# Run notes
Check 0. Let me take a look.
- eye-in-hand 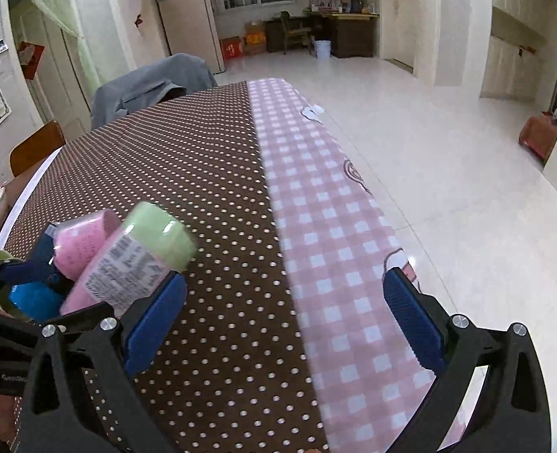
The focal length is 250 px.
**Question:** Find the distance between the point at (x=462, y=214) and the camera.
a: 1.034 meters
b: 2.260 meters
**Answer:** a

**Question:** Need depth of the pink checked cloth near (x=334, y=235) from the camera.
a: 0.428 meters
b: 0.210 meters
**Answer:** b

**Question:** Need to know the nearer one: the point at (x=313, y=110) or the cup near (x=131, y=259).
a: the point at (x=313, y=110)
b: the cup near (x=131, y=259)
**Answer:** b

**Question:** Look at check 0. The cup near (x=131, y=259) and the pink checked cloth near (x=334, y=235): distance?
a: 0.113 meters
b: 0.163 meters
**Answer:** b

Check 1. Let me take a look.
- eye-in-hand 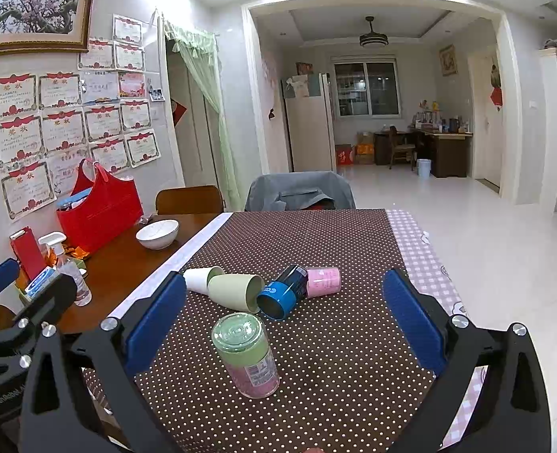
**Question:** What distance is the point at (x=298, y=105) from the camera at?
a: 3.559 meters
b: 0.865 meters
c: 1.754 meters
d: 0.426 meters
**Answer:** a

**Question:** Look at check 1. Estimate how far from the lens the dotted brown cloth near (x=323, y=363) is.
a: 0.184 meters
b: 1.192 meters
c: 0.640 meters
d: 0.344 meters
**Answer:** d

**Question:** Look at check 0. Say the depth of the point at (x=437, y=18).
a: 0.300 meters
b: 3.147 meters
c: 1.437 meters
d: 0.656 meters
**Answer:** c

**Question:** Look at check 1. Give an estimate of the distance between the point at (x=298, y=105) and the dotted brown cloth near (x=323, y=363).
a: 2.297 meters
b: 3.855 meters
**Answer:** b

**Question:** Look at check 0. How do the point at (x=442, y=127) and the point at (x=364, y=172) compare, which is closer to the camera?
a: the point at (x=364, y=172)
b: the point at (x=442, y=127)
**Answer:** a

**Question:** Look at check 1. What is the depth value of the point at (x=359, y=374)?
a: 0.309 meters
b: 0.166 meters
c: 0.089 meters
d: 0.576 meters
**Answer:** a

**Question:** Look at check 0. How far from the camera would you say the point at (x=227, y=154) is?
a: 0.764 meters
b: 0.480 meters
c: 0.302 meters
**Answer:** c

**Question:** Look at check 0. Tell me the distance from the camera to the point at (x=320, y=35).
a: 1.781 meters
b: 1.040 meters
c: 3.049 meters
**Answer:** c

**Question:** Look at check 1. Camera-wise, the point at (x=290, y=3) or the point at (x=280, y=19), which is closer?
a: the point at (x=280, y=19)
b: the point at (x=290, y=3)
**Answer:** b

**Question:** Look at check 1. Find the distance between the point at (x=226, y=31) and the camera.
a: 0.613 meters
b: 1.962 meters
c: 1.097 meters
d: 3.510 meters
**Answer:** b

